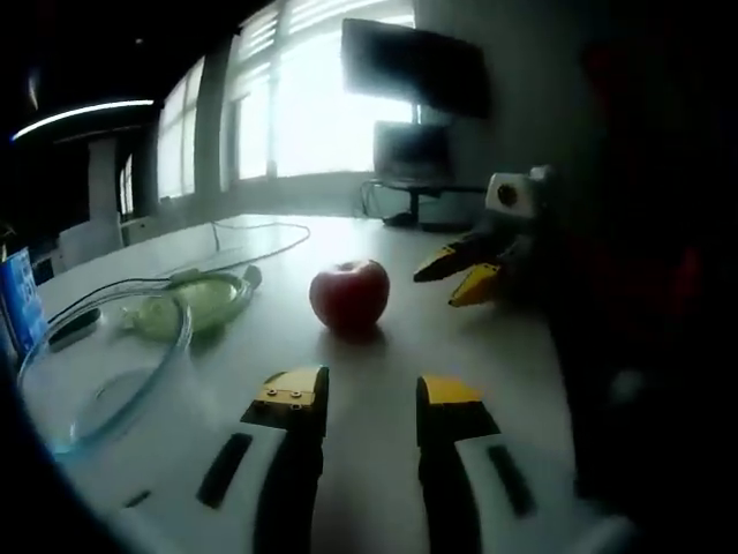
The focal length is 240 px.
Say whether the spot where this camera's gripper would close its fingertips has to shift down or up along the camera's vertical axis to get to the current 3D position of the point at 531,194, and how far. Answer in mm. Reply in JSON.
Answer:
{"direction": "up", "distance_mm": 127}

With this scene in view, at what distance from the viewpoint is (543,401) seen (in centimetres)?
11.9

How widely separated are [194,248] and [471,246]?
2.021 ft

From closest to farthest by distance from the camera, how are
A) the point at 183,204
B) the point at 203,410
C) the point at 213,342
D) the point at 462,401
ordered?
the point at 462,401 → the point at 203,410 → the point at 213,342 → the point at 183,204

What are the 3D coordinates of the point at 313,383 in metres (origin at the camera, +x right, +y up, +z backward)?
(-0.026, -0.049, -0.091)

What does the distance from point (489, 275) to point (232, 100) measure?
252.7 cm

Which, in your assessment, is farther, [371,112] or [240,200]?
[240,200]

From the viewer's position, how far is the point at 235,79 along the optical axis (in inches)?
59.02

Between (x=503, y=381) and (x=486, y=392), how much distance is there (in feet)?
0.063

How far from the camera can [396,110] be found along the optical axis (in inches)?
44.64

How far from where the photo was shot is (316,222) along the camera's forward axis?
79.5 cm

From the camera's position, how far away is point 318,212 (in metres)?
1.555

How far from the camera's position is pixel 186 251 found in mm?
481

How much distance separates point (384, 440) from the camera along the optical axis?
11.0 cm

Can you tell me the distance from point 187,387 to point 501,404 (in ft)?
0.728

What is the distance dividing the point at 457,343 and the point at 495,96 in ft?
3.656

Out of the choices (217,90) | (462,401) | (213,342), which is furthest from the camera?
(217,90)

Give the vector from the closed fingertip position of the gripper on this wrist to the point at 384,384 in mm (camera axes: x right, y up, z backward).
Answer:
(9, -30, -28)

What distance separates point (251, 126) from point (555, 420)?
2260mm

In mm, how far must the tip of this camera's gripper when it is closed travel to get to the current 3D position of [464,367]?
84

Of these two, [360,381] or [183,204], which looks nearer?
[360,381]

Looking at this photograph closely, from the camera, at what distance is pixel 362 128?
1254mm

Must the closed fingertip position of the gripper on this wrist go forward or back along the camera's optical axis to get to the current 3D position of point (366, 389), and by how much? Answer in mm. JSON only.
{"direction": "forward", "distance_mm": 24}

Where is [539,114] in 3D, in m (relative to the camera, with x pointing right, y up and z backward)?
(0.710, 0.656, -0.722)

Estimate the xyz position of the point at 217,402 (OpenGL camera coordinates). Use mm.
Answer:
(-106, -91, -121)

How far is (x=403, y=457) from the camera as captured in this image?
3.87 inches
